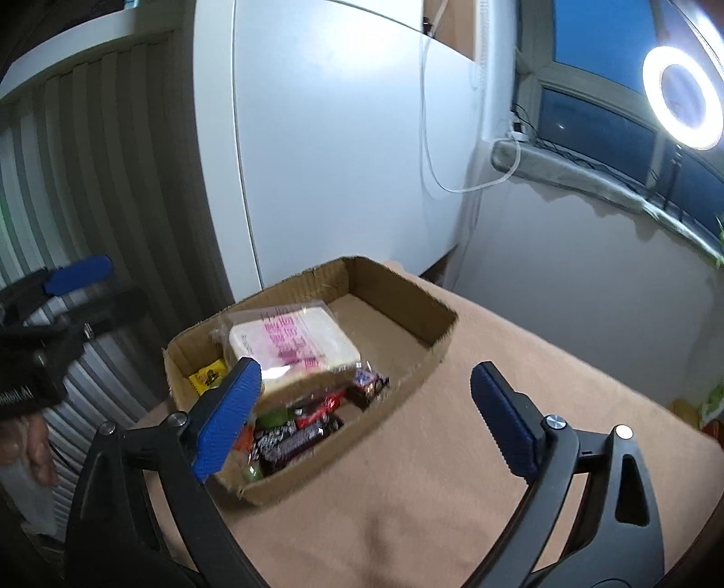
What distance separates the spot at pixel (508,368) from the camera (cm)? 28
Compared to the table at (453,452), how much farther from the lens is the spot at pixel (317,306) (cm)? 6
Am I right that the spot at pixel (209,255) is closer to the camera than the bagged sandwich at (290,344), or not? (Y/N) N.
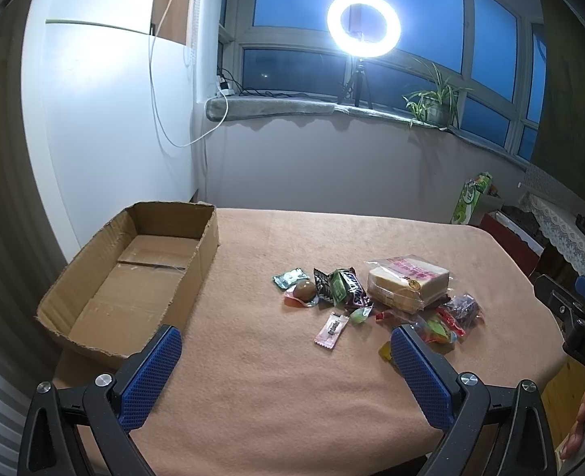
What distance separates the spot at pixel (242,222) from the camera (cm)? 44
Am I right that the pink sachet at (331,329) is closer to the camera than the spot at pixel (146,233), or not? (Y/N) Y.
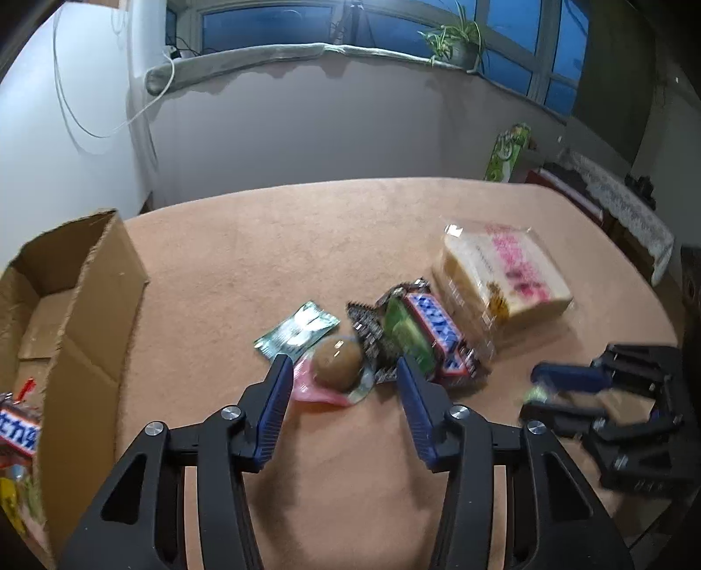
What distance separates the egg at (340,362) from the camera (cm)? 13
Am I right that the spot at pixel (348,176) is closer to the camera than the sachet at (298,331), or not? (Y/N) N.
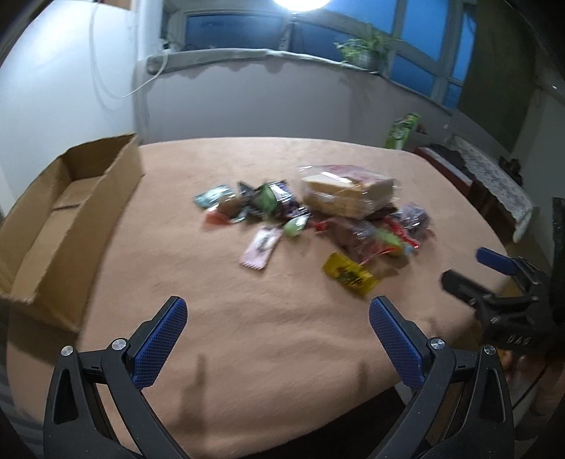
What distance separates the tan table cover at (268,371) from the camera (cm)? 13
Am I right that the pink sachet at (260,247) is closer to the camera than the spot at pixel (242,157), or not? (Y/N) Y.
